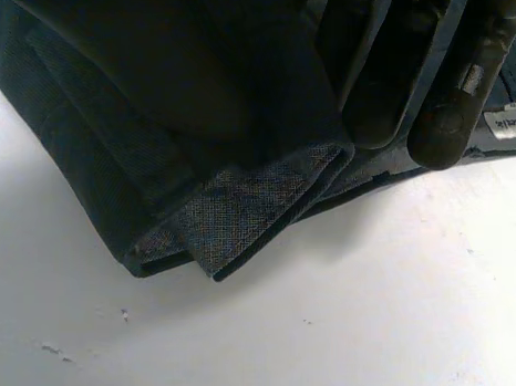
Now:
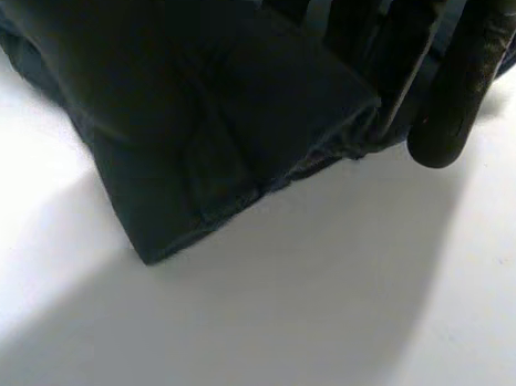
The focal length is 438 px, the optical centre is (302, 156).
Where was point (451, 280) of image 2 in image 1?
[410, 366]
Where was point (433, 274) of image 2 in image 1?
[395, 355]
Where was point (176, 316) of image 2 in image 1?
[123, 323]
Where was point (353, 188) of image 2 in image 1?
[348, 239]
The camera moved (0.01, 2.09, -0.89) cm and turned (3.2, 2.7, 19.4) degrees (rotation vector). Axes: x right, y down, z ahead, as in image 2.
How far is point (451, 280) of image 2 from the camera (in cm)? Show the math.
In image 1: (410, 366)
Lens distortion: small
With the camera's turn undone = (410, 366) rotated by (-3.2, -2.7, -19.4) degrees = (459, 348)
Disparity in y = 348 - 280 = 68 px
Pixels from centre = 348 - 156 = 192 px
Depth = (focal length * move down - pixels from centre * move ahead) / disparity = (438 * 2.09 - 192 * (-0.89)) / 68 = (915.42 - (-170.88)) / 68 = 1086.3 / 68 = 16.0 cm
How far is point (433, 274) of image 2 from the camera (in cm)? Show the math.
In image 1: (395, 355)
Lens distortion: small
With the camera's turn undone = (395, 355) rotated by (-3.2, -2.7, -19.4) degrees = (441, 342)
Disparity in y = 342 - 274 = 68 px
Pixels from centre = 342 - 156 = 186 px
Depth = (focal length * move down - pixels from centre * move ahead) / disparity = (438 * 2.09 - 186 * (-0.89)) / 68 = (915.42 - (-165.54)) / 68 = 1080.96 / 68 = 15.9 cm
